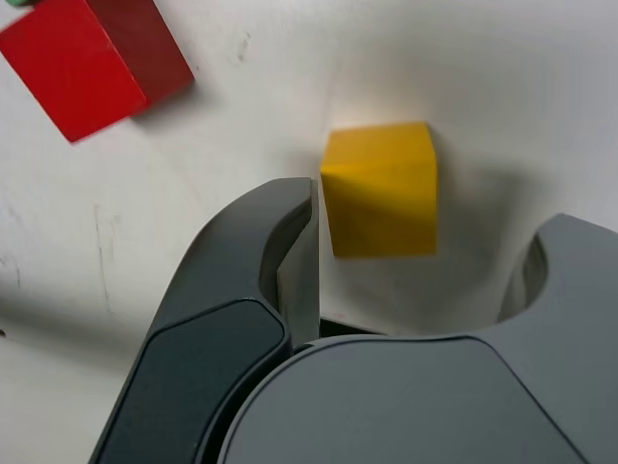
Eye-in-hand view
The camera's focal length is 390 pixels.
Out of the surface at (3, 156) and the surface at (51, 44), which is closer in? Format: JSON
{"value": "surface at (51, 44)"}

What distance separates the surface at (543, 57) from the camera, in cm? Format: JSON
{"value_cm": 14.1}

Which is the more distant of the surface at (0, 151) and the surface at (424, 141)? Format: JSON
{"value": "surface at (0, 151)"}

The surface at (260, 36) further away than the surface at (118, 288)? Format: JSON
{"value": false}

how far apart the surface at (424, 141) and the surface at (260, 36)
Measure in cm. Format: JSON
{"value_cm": 7.5}

